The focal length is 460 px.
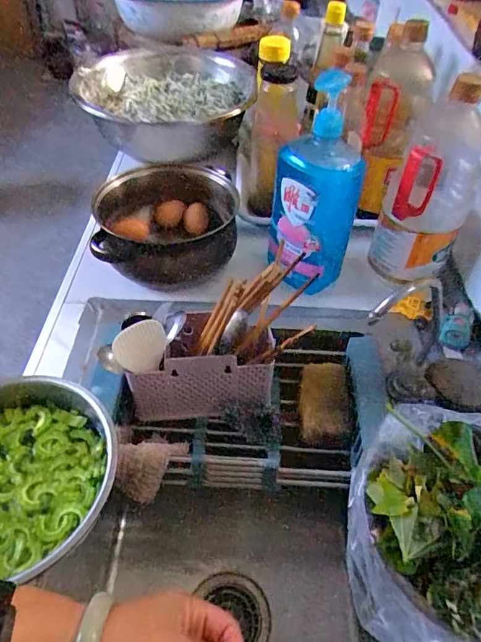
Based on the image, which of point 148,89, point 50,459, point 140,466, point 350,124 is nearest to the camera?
point 50,459

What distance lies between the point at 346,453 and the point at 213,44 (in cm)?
101.0

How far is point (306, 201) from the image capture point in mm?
590

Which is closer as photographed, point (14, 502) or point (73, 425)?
point (14, 502)

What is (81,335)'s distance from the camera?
638 millimetres

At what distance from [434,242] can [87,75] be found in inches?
32.37

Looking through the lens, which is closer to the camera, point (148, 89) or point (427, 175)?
point (427, 175)

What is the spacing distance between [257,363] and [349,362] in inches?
6.02

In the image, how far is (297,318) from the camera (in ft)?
2.36

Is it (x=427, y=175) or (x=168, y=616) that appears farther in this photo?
(x=427, y=175)

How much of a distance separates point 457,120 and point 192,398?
0.46 m

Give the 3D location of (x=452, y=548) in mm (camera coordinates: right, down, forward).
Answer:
(183, 196, 400)

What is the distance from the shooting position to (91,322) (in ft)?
2.13

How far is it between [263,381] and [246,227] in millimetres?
316

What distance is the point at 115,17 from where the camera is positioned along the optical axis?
3.939 ft

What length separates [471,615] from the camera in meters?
0.39

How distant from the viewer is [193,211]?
2.522ft

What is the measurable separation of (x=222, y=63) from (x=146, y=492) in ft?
2.97

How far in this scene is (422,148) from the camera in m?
0.55

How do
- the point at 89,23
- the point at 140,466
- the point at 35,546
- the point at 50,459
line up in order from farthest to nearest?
the point at 89,23 → the point at 140,466 → the point at 50,459 → the point at 35,546

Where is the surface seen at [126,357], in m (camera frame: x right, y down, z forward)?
(-0.136, 0.044, 0.552)

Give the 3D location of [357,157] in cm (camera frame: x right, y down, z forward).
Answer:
(14.5, -20.3, 57.6)

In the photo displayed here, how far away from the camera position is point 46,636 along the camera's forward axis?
30.6 cm
